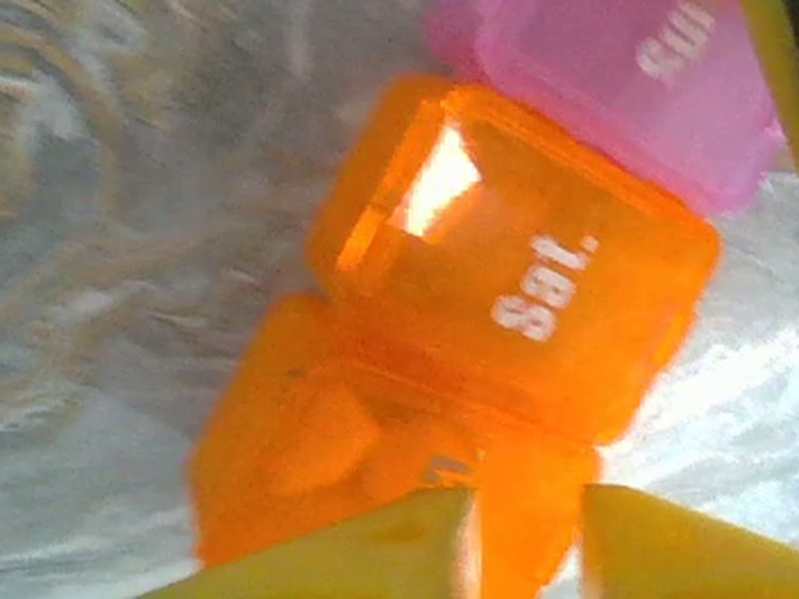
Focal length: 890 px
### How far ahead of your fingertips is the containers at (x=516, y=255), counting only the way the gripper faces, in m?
0.012

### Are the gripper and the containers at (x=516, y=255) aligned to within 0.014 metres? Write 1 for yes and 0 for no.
0

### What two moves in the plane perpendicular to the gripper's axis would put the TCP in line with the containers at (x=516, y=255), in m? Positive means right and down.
-0.001, -0.027

